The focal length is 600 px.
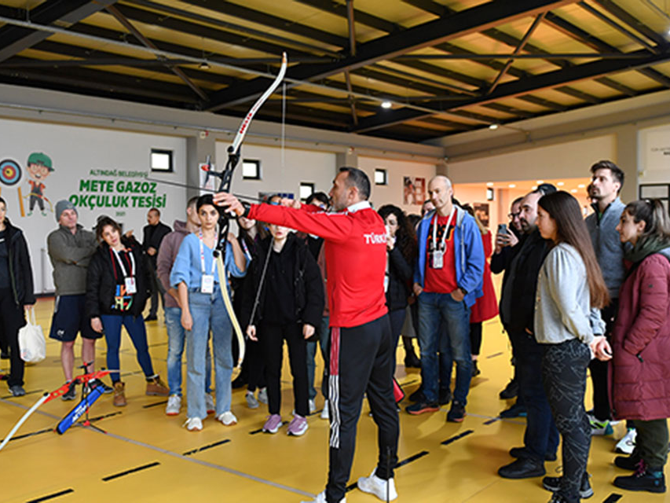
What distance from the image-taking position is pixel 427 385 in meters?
4.35

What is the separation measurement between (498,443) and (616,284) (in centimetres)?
120

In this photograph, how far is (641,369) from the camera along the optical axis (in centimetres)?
290

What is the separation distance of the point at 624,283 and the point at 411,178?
17481mm

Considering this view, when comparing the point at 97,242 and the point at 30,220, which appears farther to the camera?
the point at 30,220

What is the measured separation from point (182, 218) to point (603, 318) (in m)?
12.8

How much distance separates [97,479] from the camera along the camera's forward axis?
3.22 meters

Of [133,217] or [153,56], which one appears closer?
[153,56]

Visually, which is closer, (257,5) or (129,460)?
(129,460)

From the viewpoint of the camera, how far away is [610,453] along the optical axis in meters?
3.43

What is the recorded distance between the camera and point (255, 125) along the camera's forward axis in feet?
50.5

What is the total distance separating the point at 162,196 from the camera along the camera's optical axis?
46.4ft

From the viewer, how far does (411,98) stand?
14243 mm

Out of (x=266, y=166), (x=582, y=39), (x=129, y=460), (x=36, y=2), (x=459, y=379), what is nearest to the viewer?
(x=129, y=460)

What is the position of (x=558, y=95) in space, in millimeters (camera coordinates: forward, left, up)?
(15727, -5890, 4100)

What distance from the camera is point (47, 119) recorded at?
11828 millimetres

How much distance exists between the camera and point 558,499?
2654 mm

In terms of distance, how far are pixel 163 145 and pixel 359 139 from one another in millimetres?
6235

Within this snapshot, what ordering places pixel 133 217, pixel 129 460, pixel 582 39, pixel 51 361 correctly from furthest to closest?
1. pixel 133 217
2. pixel 582 39
3. pixel 51 361
4. pixel 129 460

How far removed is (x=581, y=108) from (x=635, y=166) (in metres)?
2.18

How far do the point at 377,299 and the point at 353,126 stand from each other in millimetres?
15371

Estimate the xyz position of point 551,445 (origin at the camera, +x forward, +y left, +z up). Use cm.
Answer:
(334, -121, -108)

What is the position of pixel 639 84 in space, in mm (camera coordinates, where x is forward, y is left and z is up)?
(14943, -7641, 4183)
